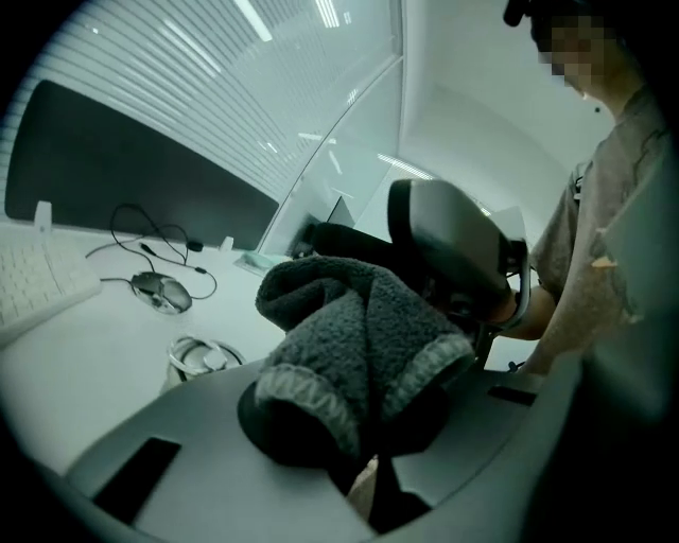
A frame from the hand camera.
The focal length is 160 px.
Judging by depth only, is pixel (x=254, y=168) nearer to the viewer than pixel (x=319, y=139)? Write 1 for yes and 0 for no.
1
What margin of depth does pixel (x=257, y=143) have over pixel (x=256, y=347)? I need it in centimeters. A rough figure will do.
16
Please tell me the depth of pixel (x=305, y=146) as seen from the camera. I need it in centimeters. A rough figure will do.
60
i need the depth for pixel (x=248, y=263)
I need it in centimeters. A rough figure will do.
54
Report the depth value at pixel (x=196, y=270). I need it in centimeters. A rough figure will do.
32
